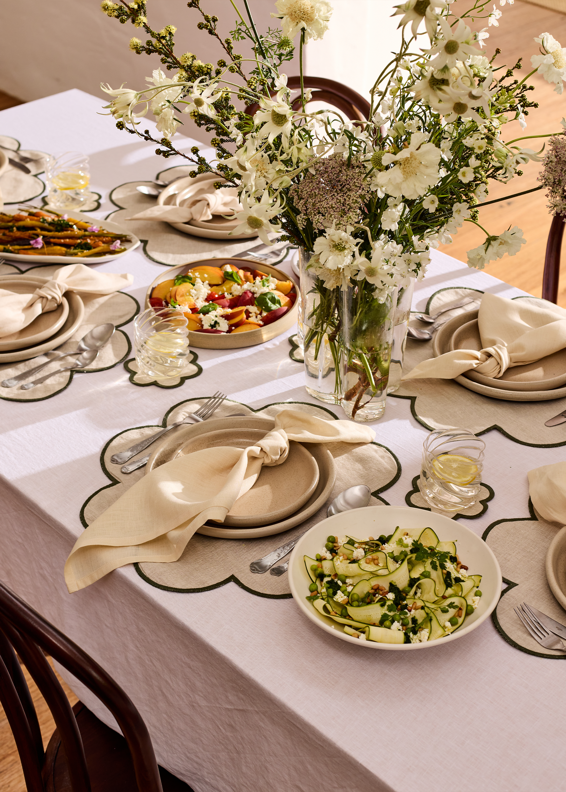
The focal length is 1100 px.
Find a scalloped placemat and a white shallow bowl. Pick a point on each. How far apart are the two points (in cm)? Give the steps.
Scalloped placemat: at (240, 553), depth ≈ 134.1 cm
White shallow bowl: at (387, 527), depth ≈ 134.1 cm
Difference across the image ≈ 18.2 cm
Depth difference = 134.1 − 134.1 = 0.0 cm
Total distance = √(difference across the image² + depth difference²) = √(18.2² + 0.0²) = 18.2 cm
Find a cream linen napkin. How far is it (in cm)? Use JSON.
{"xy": [189, 497], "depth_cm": 137.4}
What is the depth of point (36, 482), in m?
1.456
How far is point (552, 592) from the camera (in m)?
1.272
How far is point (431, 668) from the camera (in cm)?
120.8
